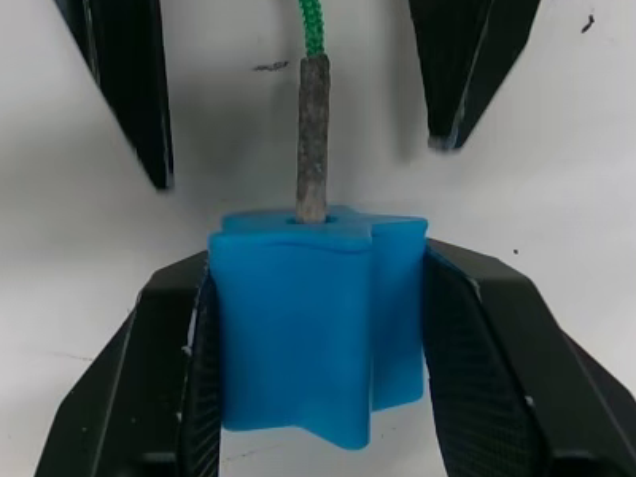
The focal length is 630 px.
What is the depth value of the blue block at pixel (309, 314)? 3.3in
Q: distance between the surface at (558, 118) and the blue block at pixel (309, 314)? 2.8in
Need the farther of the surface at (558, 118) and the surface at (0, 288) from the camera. the surface at (558, 118)
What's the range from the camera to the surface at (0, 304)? 3.8in
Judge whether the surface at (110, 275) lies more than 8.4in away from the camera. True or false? false
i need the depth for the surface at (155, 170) 3.4in
